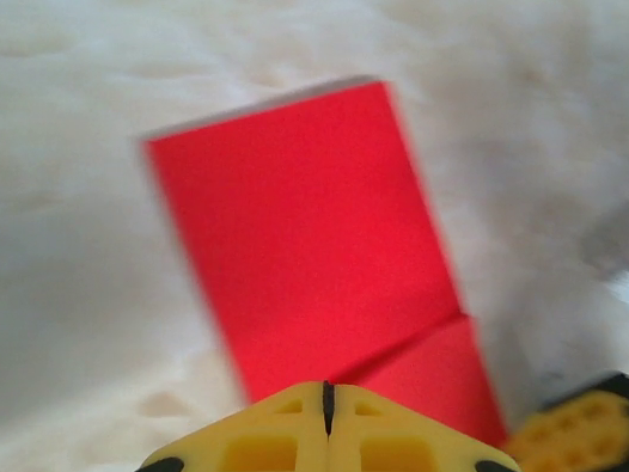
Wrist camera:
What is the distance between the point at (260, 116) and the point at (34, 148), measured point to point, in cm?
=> 7.2
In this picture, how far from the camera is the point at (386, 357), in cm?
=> 17.8
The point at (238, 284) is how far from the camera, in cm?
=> 15.8
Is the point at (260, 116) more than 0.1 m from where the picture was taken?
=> Yes.
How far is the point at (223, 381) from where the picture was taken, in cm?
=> 15.1
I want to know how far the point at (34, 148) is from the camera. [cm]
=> 13.6
